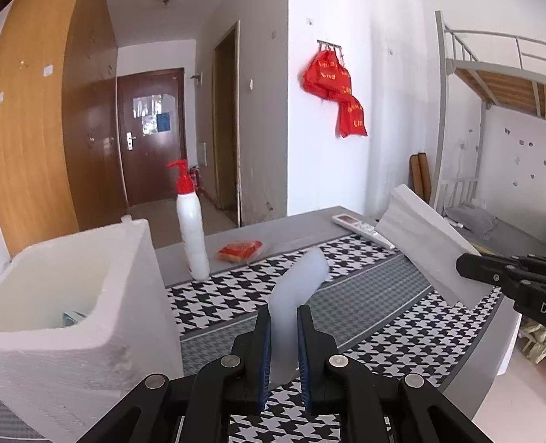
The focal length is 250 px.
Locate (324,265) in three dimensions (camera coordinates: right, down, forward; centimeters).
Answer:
(3.3, 2.8, 15.3)

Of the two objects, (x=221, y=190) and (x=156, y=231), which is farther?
(x=221, y=190)

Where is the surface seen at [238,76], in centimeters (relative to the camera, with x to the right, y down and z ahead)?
(-30.9, -126.2, 187.0)

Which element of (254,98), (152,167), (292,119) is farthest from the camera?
(152,167)

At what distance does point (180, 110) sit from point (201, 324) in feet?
12.31

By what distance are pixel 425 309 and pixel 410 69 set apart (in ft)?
7.56

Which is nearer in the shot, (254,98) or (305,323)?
(305,323)

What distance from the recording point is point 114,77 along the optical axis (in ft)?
8.22

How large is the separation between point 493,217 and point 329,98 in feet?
5.00

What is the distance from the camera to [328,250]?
0.49m

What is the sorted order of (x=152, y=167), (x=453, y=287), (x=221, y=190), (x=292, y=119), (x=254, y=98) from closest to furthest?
(x=453, y=287)
(x=292, y=119)
(x=254, y=98)
(x=221, y=190)
(x=152, y=167)

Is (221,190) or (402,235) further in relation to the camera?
(221,190)

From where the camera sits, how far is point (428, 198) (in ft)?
7.06

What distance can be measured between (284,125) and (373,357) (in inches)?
54.79

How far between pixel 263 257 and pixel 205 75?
10.211ft

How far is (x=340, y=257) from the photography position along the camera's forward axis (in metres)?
0.47

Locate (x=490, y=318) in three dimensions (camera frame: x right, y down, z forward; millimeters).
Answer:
(359, 148, 265)

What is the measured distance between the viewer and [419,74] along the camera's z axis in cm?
176.4

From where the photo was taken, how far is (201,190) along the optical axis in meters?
3.65

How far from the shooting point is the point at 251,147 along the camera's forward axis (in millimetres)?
1896

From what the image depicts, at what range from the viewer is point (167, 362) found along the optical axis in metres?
0.18

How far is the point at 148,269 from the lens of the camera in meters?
0.20

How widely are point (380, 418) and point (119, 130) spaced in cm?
394.5
